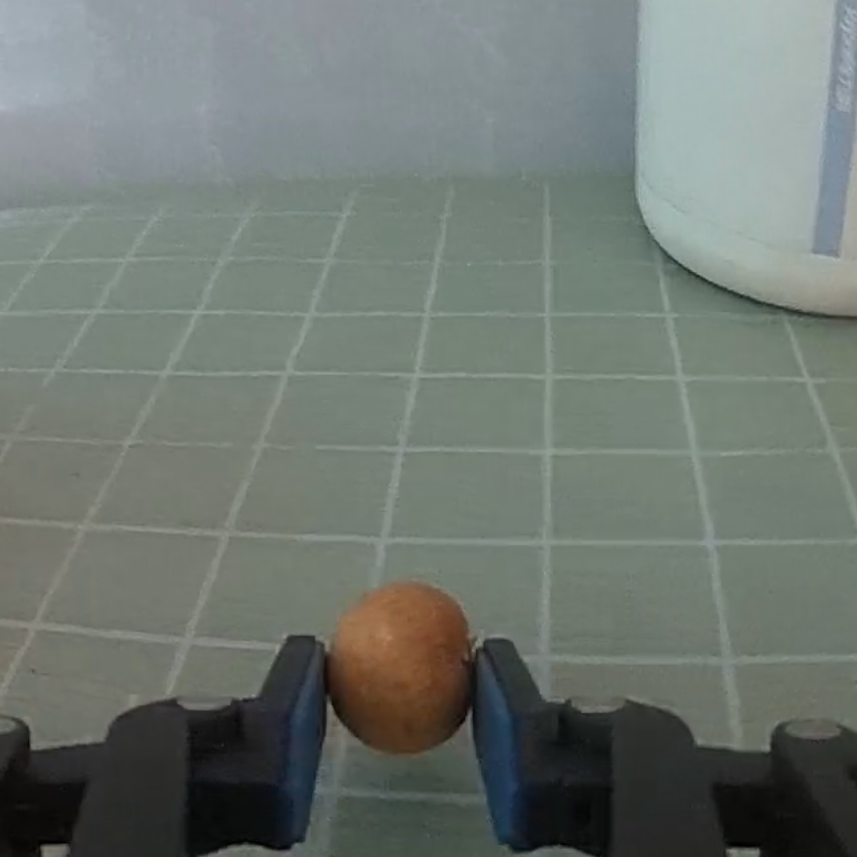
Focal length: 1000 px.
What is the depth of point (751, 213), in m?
0.27
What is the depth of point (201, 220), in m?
0.35
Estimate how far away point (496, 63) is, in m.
0.37
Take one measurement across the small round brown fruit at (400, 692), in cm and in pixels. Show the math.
True span: about 2.3 cm
Edges: (400, 583), (400, 756)
Apparent span = 756 - 583 = 173 px
